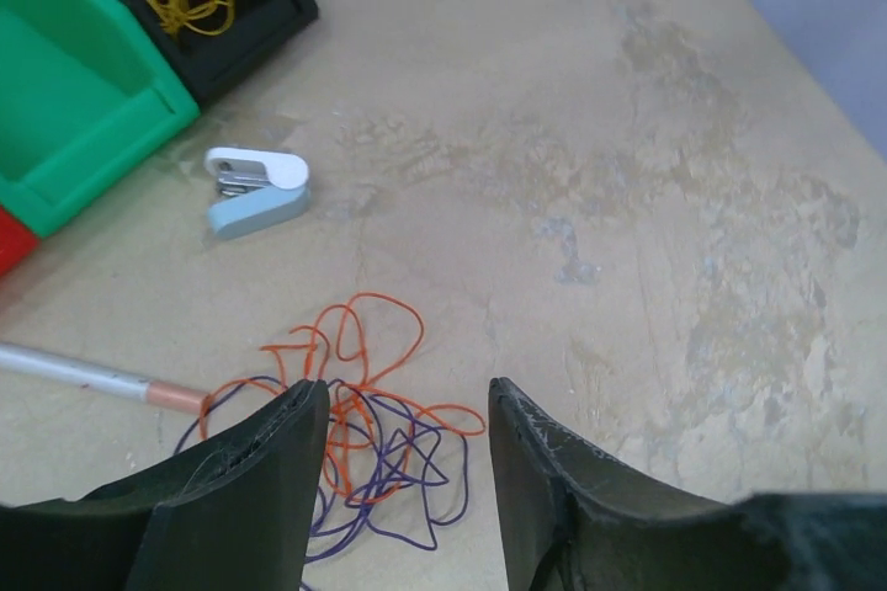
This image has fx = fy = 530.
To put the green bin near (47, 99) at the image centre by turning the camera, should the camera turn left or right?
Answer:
left
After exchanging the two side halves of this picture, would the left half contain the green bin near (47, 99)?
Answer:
no
